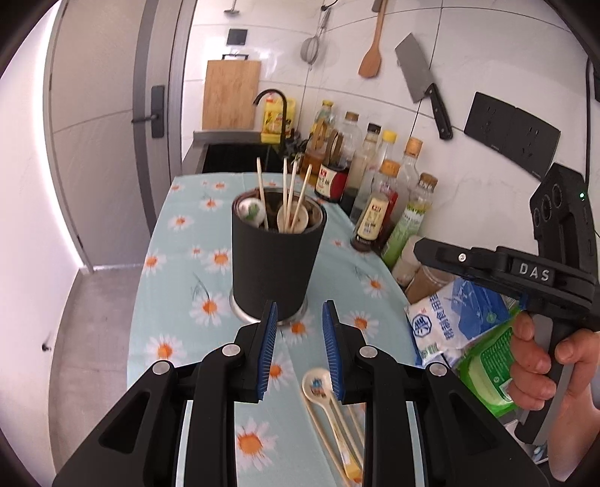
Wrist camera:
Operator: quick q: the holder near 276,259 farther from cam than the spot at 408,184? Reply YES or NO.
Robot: NO
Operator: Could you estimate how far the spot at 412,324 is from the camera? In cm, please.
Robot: 33.9
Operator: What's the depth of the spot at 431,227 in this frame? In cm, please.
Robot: 41.2
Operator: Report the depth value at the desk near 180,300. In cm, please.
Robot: 31.9
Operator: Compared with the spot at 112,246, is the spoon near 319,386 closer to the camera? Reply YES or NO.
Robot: YES
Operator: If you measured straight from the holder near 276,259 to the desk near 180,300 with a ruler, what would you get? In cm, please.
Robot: 19.4
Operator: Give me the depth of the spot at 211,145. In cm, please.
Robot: 94.8
